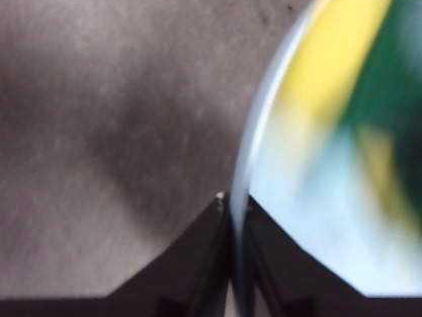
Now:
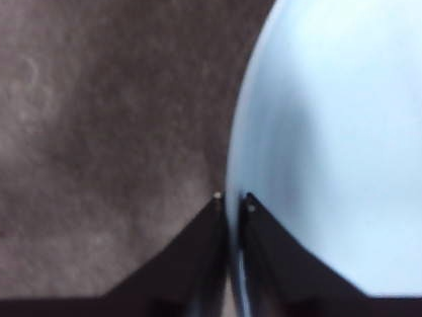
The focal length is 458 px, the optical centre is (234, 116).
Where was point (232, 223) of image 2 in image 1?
on the gripper
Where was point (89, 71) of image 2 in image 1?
out of view
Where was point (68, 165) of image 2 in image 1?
out of view
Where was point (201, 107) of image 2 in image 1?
out of view
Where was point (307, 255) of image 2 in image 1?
on the gripper
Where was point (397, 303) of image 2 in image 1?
on the gripper
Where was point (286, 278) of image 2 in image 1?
on the gripper
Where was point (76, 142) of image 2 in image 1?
out of view
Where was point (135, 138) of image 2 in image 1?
out of view
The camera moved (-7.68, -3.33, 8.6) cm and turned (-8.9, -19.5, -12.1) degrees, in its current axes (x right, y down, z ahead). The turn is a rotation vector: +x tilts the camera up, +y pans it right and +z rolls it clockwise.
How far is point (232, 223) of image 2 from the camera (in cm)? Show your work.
Same point in image 1: it moves with the camera, so can't triangulate
Depth ~ 11.9 cm
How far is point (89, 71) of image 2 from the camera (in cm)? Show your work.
Same point in image 1: out of view, so can't triangulate
Depth ~ 17.1 cm
